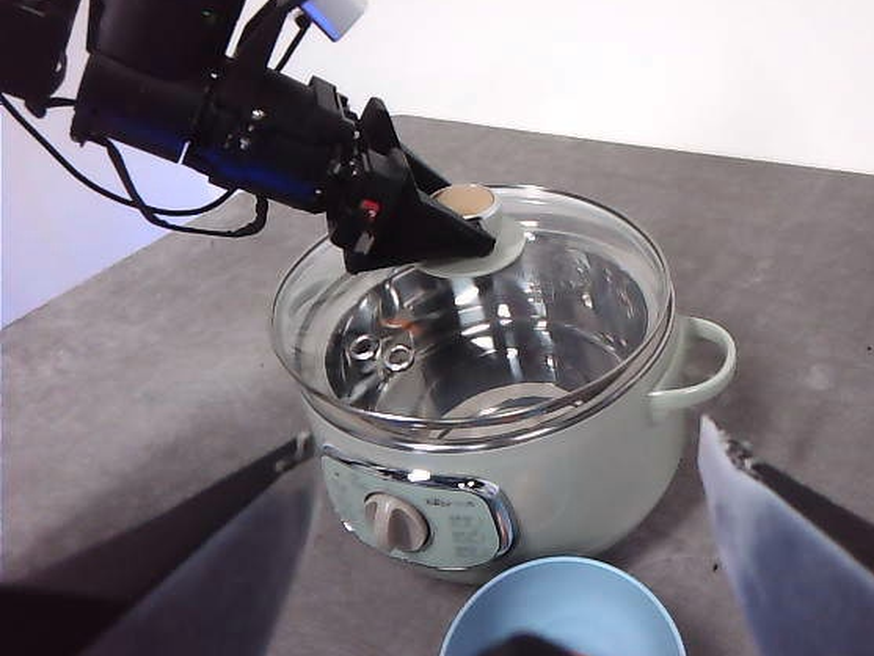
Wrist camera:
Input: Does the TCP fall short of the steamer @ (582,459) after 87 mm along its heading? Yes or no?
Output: Yes
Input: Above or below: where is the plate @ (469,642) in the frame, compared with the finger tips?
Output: Below
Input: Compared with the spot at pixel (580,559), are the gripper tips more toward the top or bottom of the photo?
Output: Top
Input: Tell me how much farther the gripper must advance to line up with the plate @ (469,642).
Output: Around 168 mm
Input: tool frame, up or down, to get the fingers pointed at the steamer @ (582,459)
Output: Down
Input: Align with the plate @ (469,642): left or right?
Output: Left
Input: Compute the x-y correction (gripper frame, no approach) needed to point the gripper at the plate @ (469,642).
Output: 23 mm to the left, then 220 mm down
